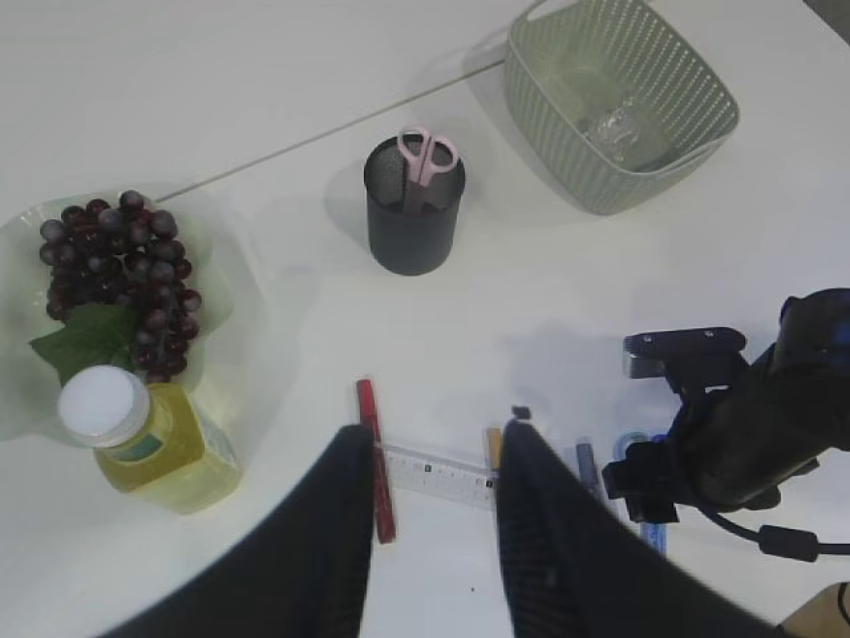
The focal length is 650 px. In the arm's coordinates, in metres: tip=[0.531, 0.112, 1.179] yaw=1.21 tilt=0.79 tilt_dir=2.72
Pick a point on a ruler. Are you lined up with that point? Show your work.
Ruler: pixel (446, 479)
Going straight down, the gripper lands at: (396, 565)
Error right in the picture ≈ 0.039 m
Error up in the picture ≈ 0.063 m
Picture right, in the arm's axes = (cos(yaw), sin(yaw)) = (cos(1.21), sin(1.21)) = (0.353, 0.936)
Picture up, in the arm's axes = (-sin(yaw), cos(yaw)) = (-0.936, 0.353)
Move = error right * picture right + error up * picture up = 0.039 * (0.353, 0.936) + 0.063 * (-0.936, 0.353) = (-0.045, 0.059) m
New position = tip + move = (0.531, 0.112) + (-0.045, 0.059) = (0.486, 0.171) m
Distance to move = sqrt((-0.045)^2 + 0.059^2) = 0.074 m
Lined up (within 0.02 m)? 0.074 >= 0.02, so no
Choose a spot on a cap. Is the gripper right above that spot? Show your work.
Cap: pixel (104, 402)
Going straight down, the gripper lands at: (396, 565)
Error right in the picture ≈ -0.155 m
Error up in the picture ≈ 0.068 m
Picture right, in the arm's axes = (cos(yaw), sin(yaw)) = (cos(1.21), sin(1.21)) = (0.353, 0.936)
Picture up, in the arm's axes = (-sin(yaw), cos(yaw)) = (-0.936, 0.353)
Move = error right * picture right + error up * picture up = -0.155 * (0.353, 0.936) + 0.068 * (-0.936, 0.353) = (-0.118, -0.121) m
New position = tip + move = (0.531, 0.112) + (-0.118, -0.121) = (0.413, -0.009) m
Distance to move = sqrt((-0.118)^2 + (-0.121)^2) = 0.169 m
Lined up (within 0.02 m)? 0.169 >= 0.02, so no
